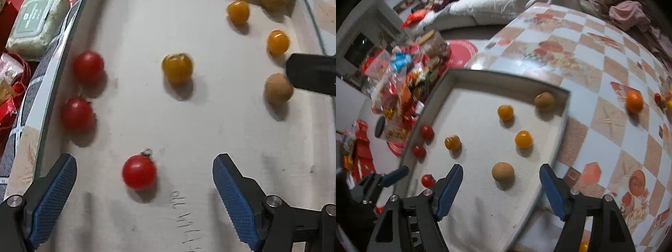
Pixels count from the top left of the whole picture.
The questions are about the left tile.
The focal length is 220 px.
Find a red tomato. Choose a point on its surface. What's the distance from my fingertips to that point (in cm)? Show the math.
Where the fingertips would meet: at (144, 155), depth ≈ 13.1 cm
Red tomato: at (138, 171), depth ≈ 12.4 cm
Forward = object depth - fingertip depth = 12.4 - 13.1 = -0.7 cm
Right of the fingertips ≈ -0.3 cm
Down from the fingertips ≈ 0.8 cm
Straight-line distance = √(forward² + right² + down²) = √((-0.7)² + (-0.3)² + 0.8²) = 1.1 cm
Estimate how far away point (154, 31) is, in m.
0.180
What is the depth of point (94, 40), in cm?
17.8
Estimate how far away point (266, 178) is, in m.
0.138
